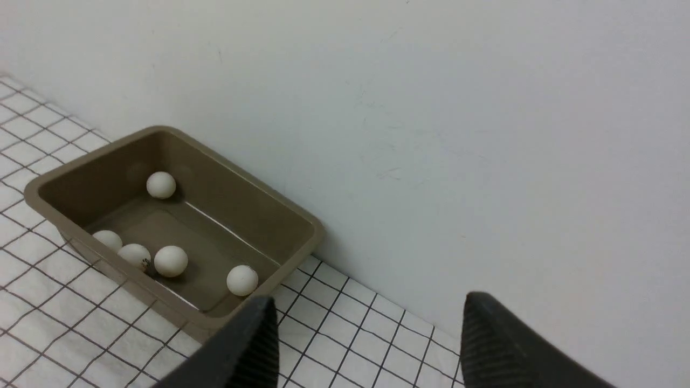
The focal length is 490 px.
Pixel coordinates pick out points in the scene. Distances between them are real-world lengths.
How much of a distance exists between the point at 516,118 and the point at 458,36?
10.2 cm

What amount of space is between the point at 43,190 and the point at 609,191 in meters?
0.629

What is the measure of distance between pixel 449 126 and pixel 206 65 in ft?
1.090

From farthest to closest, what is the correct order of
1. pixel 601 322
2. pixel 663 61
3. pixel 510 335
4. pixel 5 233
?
1. pixel 5 233
2. pixel 601 322
3. pixel 663 61
4. pixel 510 335

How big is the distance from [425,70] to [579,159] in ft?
0.598

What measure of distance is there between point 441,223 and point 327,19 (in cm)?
27.7

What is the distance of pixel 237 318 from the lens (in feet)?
0.336

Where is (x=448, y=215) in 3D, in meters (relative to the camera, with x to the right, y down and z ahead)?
(0.115, 0.016, 0.604)

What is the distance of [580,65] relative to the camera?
1.489ft

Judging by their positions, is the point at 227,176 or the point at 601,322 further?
the point at 227,176

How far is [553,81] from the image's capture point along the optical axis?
47.1cm

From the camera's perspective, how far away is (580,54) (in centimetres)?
44.9

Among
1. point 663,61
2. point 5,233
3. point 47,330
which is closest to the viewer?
point 663,61

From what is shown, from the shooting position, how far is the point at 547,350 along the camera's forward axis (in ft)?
0.285

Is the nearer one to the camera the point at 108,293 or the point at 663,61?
the point at 663,61

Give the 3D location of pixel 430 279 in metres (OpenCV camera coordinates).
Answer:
(0.102, 0.106, 0.668)

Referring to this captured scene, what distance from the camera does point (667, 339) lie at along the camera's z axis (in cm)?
56.5

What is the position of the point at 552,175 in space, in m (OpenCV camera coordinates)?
(0.209, -0.029, 0.522)

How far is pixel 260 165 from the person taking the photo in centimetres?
69.4

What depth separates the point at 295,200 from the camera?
70.1 cm

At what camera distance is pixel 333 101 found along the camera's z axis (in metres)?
0.590

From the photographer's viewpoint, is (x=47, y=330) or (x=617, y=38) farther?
(x=47, y=330)
